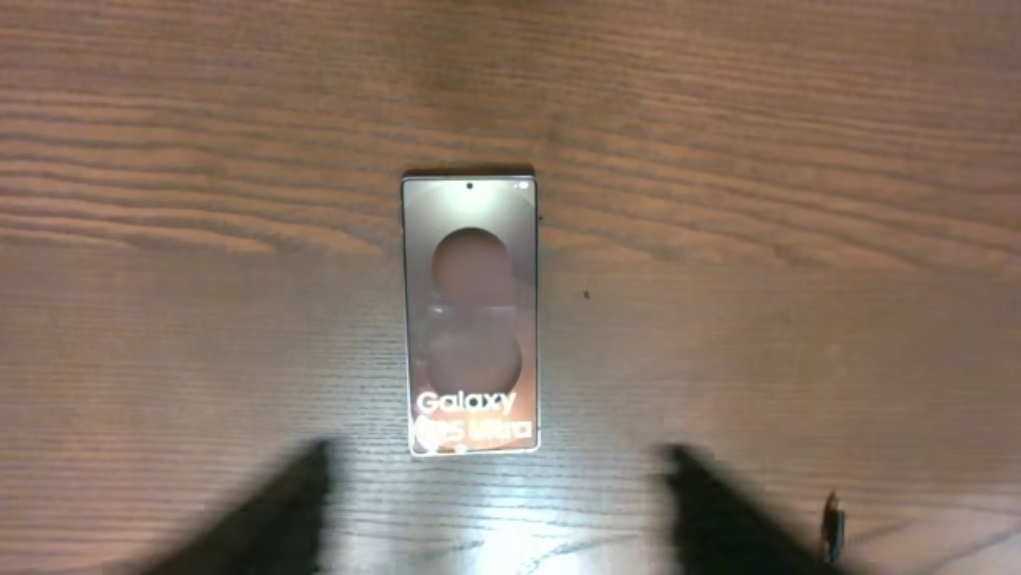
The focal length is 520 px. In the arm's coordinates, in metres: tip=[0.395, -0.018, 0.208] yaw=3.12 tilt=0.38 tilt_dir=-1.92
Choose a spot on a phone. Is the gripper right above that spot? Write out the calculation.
Phone: at (469, 214)
Where the gripper would land: (465, 311)
Offset right in the image ~ 0.002 m
Offset up in the image ~ 0.055 m
Image right, in the arm's axes = (cos(yaw), sin(yaw)) = (cos(3.12), sin(3.12)) = (-1.000, 0.022)
Image up, in the arm's axes = (-sin(yaw), cos(yaw)) = (-0.022, -1.000)
Move = offset right * image right + offset up * image up = 0.002 * (-1.000, 0.022) + 0.055 * (-0.022, -1.000) = (-0.003, -0.055) m
New position = tip + move = (0.395, -0.018) + (-0.003, -0.055) = (0.392, -0.073) m
Length of the move = sqrt((-0.003)**2 + (-0.055)**2) = 0.055 m
Lined up (within 0.02 m)? 0.055 >= 0.02, so no
